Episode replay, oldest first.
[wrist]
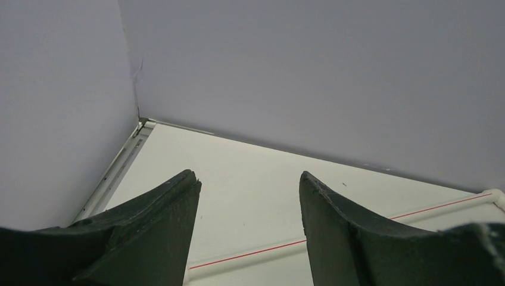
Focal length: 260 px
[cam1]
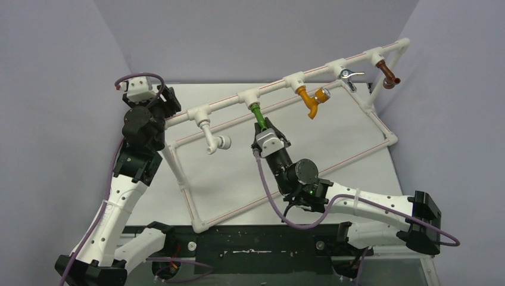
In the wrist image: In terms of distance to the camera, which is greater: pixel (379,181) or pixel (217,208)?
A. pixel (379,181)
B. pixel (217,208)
A
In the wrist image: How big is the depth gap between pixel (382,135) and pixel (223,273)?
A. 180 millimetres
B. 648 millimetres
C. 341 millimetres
A
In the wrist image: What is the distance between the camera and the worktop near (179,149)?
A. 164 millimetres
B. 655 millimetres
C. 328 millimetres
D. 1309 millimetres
B
